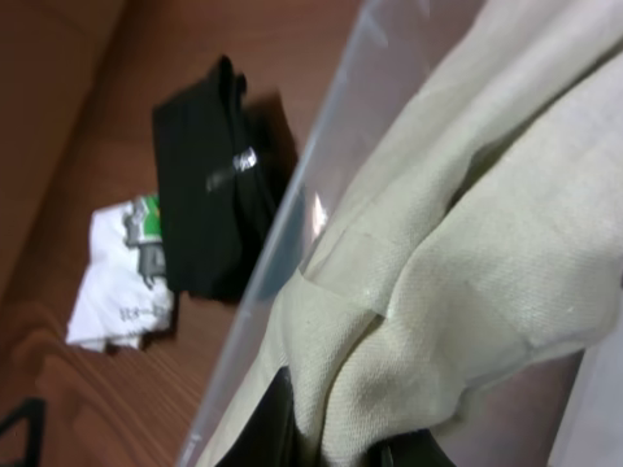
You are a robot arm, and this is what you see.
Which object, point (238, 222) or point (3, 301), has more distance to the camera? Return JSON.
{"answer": "point (3, 301)"}
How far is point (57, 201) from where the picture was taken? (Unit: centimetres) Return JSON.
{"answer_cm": 73.0}
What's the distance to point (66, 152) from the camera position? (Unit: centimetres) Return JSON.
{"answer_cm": 75.8}
